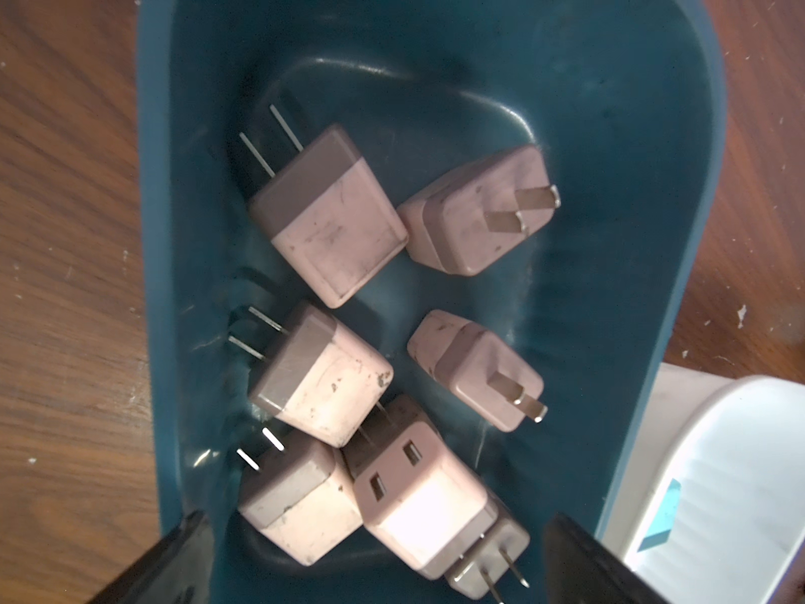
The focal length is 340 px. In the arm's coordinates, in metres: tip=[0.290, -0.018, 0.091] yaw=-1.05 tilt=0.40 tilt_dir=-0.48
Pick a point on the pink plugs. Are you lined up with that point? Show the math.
Pink plugs: at (328, 220)
Spot straight below the gripper: (336, 422)
Error right in the picture ≈ 0.000 m
Error up in the picture ≈ 0.072 m
Picture right, in the arm's axes = (cos(yaw), sin(yaw)) = (cos(-1.05), sin(-1.05)) = (0.498, -0.867)
Picture up, in the arm's axes = (-sin(yaw), cos(yaw)) = (0.867, 0.498)
Move = error right × picture right + error up × picture up = 0.000 × (0.498, -0.867) + 0.072 × (0.867, 0.498) = (0.062, 0.036) m
Target = tip + move = (0.290, -0.018) + (0.062, 0.036) = (0.352, 0.018) m
Length of the move = √(0.062² + 0.036²) = 0.072 m
Lined up (within 0.02 m)? 0.072 ≥ 0.02, so no
